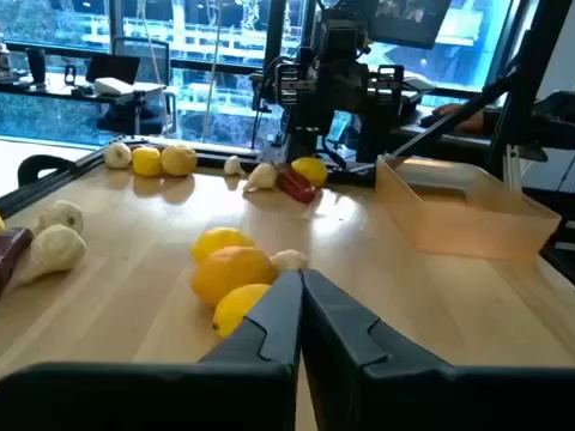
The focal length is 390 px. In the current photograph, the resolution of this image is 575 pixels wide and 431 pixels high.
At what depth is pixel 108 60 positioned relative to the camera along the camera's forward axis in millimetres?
2298

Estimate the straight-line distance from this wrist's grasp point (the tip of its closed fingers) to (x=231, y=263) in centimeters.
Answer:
23.8

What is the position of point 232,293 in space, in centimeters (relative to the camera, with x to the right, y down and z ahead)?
(-4.5, 6.4, 31.3)

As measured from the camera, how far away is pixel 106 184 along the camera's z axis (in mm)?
599

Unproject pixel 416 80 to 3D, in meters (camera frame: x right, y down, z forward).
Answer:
(0.396, -0.417, 1.224)

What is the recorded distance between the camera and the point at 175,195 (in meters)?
0.592

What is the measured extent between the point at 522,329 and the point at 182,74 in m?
3.345

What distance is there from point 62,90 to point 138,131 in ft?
1.722

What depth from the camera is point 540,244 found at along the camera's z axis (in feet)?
1.704

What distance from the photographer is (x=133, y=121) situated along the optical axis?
89.10 inches

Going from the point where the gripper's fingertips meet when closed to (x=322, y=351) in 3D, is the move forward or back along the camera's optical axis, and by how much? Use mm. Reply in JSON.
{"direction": "back", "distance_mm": 33}

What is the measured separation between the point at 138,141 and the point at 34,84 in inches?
62.45

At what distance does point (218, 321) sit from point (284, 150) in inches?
18.87

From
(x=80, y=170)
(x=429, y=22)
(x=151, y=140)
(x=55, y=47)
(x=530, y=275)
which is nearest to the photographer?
(x=530, y=275)

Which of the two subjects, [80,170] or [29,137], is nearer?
[80,170]

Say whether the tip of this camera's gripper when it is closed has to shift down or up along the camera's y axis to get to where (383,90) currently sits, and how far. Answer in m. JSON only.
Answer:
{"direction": "up", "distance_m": 0.201}

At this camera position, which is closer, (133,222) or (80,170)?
(133,222)

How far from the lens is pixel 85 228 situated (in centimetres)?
46.5

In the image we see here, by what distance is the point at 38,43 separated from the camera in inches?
120.78

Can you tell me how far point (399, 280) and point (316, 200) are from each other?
23.9cm

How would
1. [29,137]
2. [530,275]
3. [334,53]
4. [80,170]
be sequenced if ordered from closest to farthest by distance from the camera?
[530,275], [334,53], [80,170], [29,137]

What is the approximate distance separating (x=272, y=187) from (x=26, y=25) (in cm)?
348.0

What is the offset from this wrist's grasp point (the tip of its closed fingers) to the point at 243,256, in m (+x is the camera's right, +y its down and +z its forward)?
(-0.044, 0.017, 0.240)

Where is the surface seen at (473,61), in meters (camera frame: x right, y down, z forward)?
(1.484, -1.232, 3.183)

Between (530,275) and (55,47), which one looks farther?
(55,47)

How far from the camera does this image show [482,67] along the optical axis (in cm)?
319.1

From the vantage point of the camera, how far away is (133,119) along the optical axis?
225.3cm
